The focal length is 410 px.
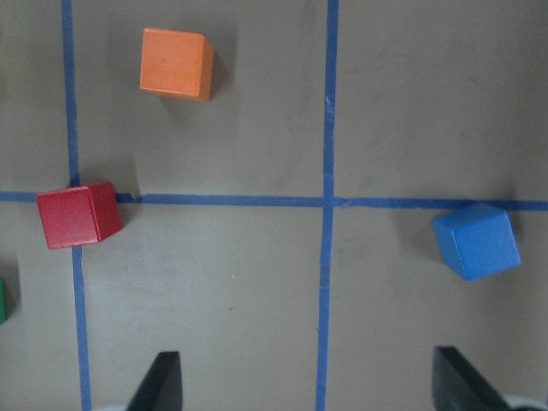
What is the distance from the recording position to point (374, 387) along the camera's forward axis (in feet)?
1.378

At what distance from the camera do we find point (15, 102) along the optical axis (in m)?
0.390

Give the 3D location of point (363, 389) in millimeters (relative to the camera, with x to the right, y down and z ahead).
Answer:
(92, 188, 420)

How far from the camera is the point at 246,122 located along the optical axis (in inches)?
15.17

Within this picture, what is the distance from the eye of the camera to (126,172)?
1.297 feet

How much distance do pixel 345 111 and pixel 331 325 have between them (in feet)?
0.684

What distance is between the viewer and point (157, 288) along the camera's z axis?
16.15 inches

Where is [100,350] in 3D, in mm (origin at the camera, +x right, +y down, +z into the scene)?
(-178, 149, 420)

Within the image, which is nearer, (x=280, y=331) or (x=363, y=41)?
(x=363, y=41)

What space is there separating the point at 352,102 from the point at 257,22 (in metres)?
0.111

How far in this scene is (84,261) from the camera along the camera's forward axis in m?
0.409

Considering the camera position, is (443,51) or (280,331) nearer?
(443,51)

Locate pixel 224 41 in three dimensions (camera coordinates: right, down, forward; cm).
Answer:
(-4.4, -14.8, 37.5)

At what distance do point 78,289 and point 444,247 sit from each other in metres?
0.357

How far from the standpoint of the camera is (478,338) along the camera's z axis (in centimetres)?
41.1

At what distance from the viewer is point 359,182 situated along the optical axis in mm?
391

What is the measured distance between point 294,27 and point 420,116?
5.51 inches

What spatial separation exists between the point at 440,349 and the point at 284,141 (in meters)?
0.273

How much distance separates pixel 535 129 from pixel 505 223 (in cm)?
10.5

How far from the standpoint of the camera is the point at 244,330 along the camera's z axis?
414mm

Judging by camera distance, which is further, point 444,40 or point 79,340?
point 79,340
